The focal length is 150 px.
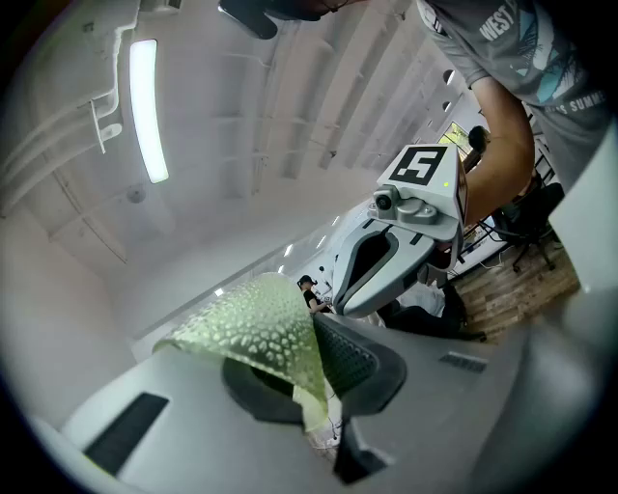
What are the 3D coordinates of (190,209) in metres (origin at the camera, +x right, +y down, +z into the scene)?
(-1.987, -0.581, 1.992)

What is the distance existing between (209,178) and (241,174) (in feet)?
1.868

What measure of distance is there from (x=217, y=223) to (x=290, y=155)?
2.005 m

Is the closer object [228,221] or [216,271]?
[216,271]

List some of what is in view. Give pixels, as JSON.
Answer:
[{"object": "cup", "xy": [254, 326]}]

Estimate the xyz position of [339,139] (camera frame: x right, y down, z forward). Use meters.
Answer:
(0.715, -2.583, 3.073)

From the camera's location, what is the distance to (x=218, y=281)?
177.1cm

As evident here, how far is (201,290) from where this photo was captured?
1.605 m

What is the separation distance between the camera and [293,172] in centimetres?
322.1

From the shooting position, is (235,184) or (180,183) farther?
(235,184)

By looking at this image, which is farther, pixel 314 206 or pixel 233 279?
pixel 314 206

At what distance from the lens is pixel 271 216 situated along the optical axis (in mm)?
2720

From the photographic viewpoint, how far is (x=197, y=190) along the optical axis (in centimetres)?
188.0

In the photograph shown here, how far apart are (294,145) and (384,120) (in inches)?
132.96

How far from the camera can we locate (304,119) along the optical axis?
2310mm

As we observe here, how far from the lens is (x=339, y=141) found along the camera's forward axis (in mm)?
3129

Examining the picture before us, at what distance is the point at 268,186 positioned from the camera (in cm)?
303.7

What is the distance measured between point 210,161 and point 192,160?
0.260m
